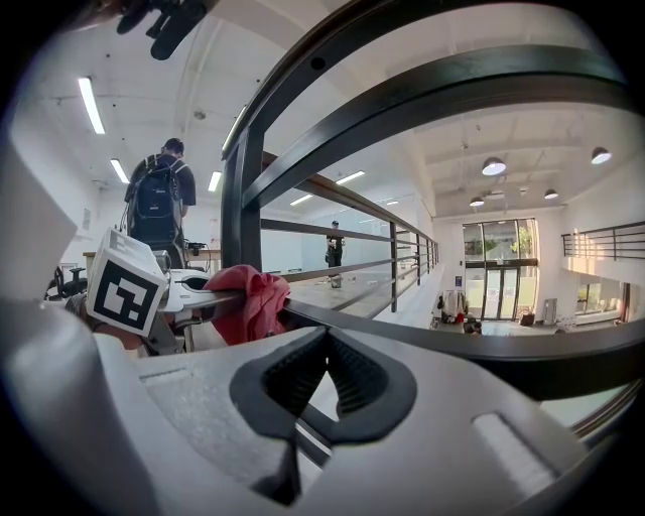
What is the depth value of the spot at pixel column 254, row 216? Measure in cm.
Somewhere near 25.3 centimeters.
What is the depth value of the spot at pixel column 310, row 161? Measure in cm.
Somewhere near 13.8 centimeters.
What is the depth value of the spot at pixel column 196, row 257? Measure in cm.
Somewhere near 99.6 centimeters.
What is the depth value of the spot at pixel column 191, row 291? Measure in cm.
Somewhere near 14.6 centimeters.
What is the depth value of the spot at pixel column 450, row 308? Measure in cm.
Somewhere near 502.0 centimeters.
